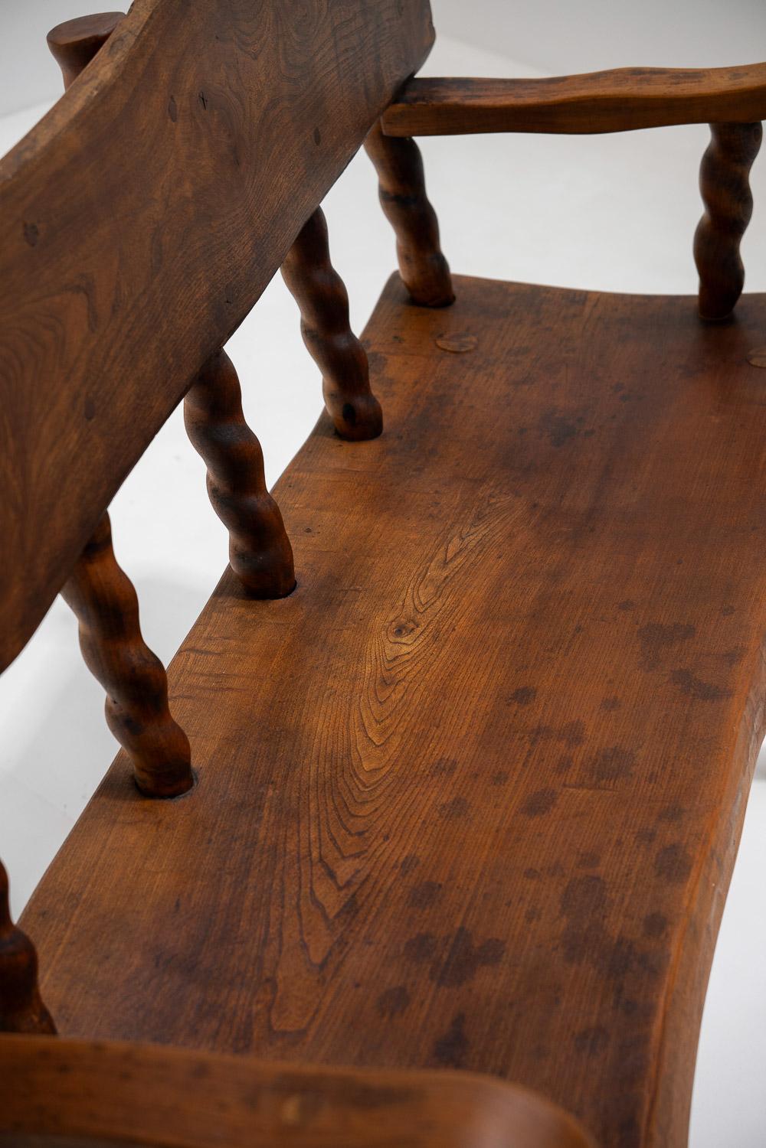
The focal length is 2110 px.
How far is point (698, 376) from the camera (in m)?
2.228
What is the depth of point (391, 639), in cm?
194.1
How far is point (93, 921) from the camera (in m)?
1.700
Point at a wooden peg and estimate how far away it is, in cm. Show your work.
Position in the image: (128, 668)
Endpoints: (86, 546), (169, 794)
Apparent size = sqrt((169 - 86)^2 + (794 - 546)^2) = 262 px
Actual size ≈ 21.7 cm
Distance from the camera = focal length * actual size / apparent size = 2110 * 21.7 / 262 = 174.8 cm
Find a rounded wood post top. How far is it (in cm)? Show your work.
Position in the image: (80, 41)
Endpoints: (57, 63), (123, 11)
Apparent size = sqrt((123 - 57)^2 + (63 - 11)^2) = 84 px
Actual size ≈ 7.1 cm
Distance from the camera = focal length * actual size / apparent size = 2110 * 7.1 / 84 = 178.3 cm
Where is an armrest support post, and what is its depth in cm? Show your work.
Position in the image: (410, 217)
Endpoints: (378, 123), (435, 304)
Apparent size = sqrt((435 - 378)^2 + (304 - 123)^2) = 190 px
Actual size ≈ 21.0 cm
Distance from the camera = focal length * actual size / apparent size = 2110 * 21.0 / 190 = 233.2 cm
